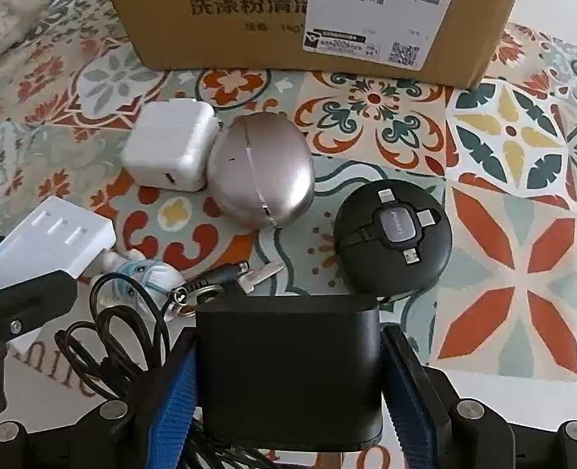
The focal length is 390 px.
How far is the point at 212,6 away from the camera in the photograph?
0.188 meters

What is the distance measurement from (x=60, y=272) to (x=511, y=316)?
7.86 inches

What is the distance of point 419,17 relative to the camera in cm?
17.7

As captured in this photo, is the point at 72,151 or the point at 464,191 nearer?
the point at 464,191

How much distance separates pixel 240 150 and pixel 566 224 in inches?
7.32

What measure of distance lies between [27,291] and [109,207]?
9.7 centimetres

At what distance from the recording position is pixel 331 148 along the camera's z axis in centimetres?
20.7

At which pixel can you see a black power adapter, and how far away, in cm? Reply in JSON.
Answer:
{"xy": [291, 369], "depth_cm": 9.8}

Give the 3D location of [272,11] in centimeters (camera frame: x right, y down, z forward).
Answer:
(-0.9, -12.4, 18.9)

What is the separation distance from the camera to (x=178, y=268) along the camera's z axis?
0.607ft

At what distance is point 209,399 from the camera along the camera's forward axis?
100mm

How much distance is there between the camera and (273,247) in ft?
0.612

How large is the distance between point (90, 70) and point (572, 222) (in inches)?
13.93

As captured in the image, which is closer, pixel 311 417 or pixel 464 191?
pixel 311 417

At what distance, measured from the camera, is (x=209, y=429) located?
0.099 meters

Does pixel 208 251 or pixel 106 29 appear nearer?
pixel 208 251

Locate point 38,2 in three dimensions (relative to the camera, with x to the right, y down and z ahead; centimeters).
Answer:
(-26.3, -24.4, 28.7)

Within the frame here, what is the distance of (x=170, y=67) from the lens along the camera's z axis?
23.9 cm

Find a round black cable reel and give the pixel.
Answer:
(391,236)
